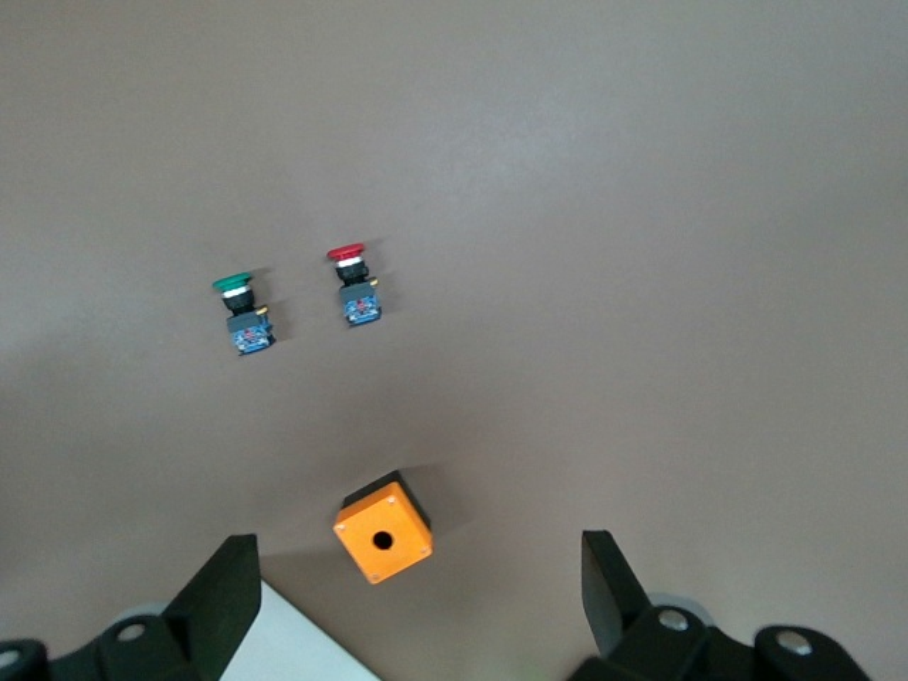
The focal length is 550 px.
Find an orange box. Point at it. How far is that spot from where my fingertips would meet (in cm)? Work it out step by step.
Where the fingertips would meet: at (421, 542), depth ≈ 16.4 cm
Orange box: at (383, 529), depth ≈ 55.5 cm
Forward = object depth − fingertip depth = 55.5 − 16.4 = 39.1 cm
Right of the fingertips ≈ -6.4 cm
Down from the fingertips ≈ 13.0 cm
Distance = √(forward² + right² + down²) = √(39.1² + (-6.4)² + 13.0²) = 41.7 cm
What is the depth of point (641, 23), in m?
0.526
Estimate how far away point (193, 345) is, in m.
0.572
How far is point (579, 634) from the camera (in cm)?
65.8
